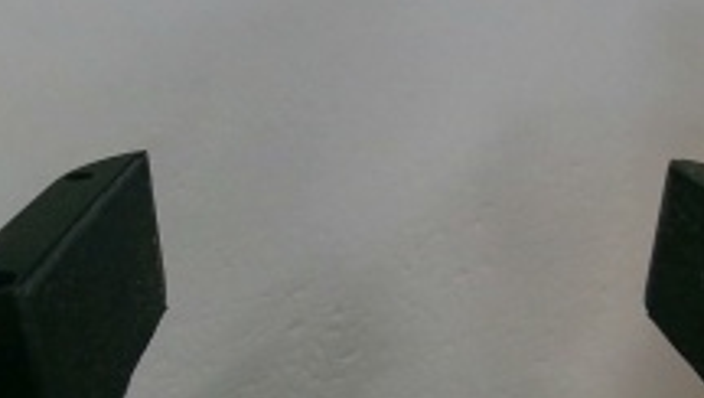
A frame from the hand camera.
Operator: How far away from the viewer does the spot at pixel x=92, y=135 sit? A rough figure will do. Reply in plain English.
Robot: The spot at pixel x=92, y=135 appears at a camera distance of 17cm.
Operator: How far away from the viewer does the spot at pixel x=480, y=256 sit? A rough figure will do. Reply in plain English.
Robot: The spot at pixel x=480, y=256 appears at a camera distance of 15cm.
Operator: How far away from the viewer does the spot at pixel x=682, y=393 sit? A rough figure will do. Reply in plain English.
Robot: The spot at pixel x=682, y=393 appears at a camera distance of 14cm.
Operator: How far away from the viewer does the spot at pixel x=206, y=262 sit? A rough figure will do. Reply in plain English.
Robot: The spot at pixel x=206, y=262 appears at a camera distance of 15cm.
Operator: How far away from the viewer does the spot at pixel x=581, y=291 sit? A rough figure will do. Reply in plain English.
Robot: The spot at pixel x=581, y=291 appears at a camera distance of 15cm.
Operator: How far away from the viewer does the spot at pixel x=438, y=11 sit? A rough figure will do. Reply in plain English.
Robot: The spot at pixel x=438, y=11 appears at a camera distance of 18cm.
